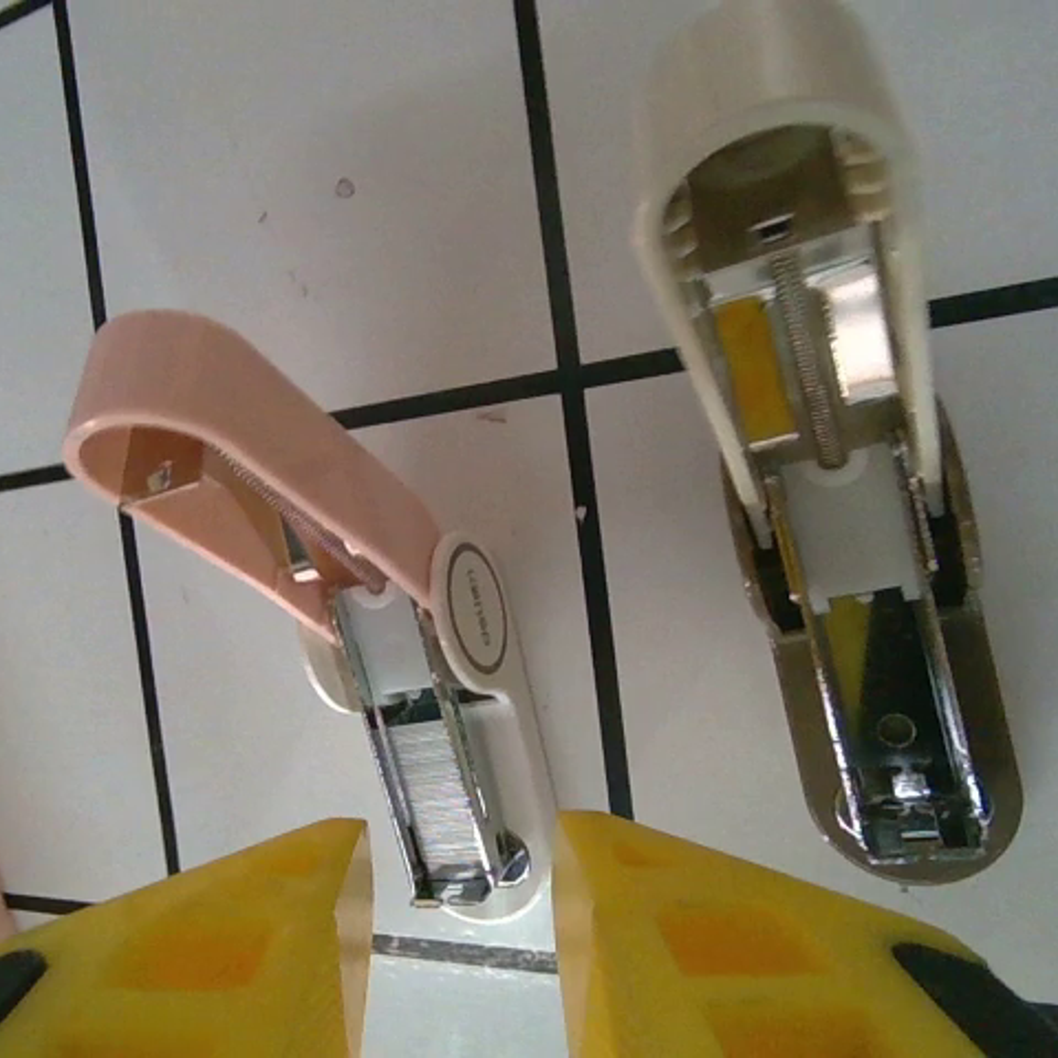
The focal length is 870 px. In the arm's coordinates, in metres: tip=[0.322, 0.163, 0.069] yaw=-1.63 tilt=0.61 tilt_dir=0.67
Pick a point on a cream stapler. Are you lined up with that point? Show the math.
Cream stapler: pixel (838, 530)
Spot straight below the gripper: (603, 733)
Offset right in the picture ~ 0.037 m
Offset up in the picture ~ 0.034 m
Picture right, in the arm's axes = (cos(yaw), sin(yaw)) = (cos(-1.63), sin(-1.63)) = (-0.059, -0.998)
Picture up, in the arm's axes = (-sin(yaw), cos(yaw)) = (0.998, -0.059)
Move = offset right * picture right + offset up * picture up = 0.037 * (-0.059, -0.998) + 0.034 * (0.998, -0.059) = (0.032, -0.039) m
New position = tip + move = (0.322, 0.163) + (0.032, -0.039) = (0.354, 0.124) m
Length of the move = sqrt(0.032**2 + (-0.039)**2) = 0.050 m
Lined up (within 0.02 m)? 0.050 >= 0.02, so no
